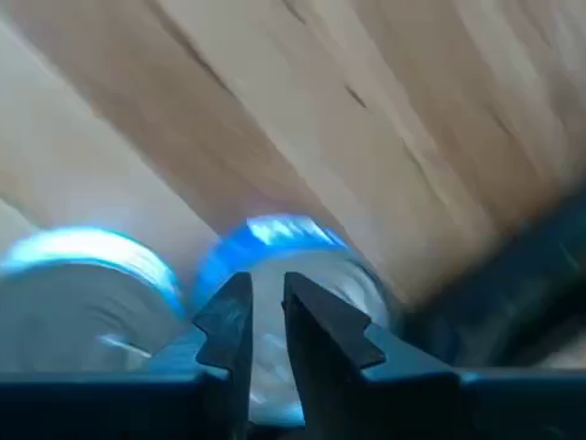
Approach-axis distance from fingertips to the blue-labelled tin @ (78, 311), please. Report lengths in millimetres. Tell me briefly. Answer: Something like 30 millimetres.
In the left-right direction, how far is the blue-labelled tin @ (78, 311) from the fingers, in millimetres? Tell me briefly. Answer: 69 millimetres to the left.
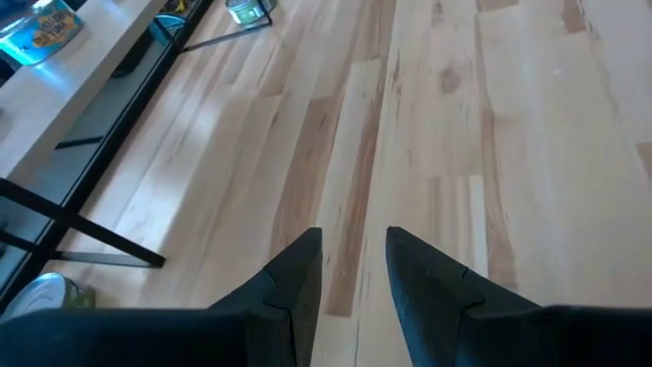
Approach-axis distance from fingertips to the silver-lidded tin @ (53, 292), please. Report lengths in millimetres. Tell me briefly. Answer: Something like 169 millimetres.
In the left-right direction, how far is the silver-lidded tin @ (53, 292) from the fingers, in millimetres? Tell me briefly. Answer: 281 millimetres to the left.
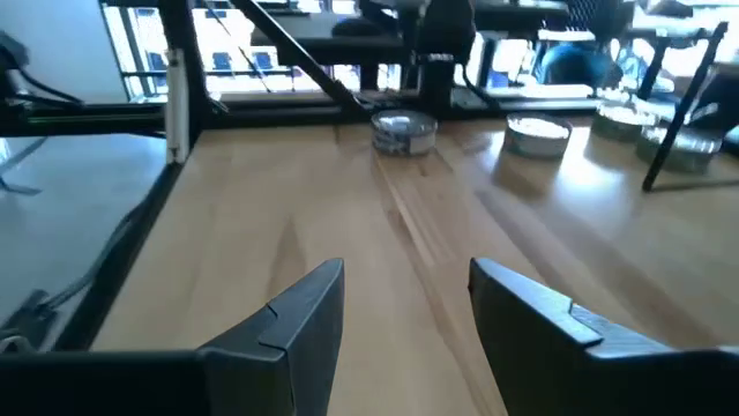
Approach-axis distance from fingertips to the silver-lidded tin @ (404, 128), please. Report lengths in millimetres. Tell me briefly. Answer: Something like 389 millimetres.
